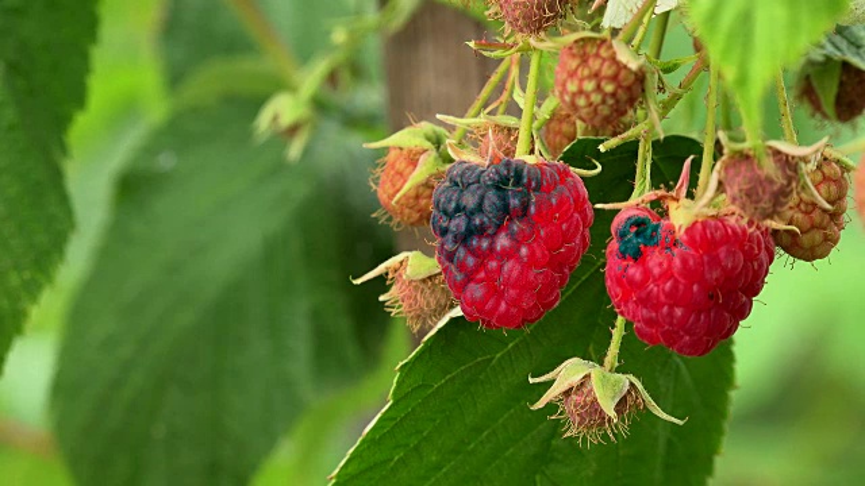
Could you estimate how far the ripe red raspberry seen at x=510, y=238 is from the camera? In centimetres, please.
Depth: 23.3 centimetres.

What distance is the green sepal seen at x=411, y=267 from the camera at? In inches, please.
Close to 9.7 inches.

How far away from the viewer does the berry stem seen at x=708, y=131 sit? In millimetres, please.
226 millimetres, roughly.

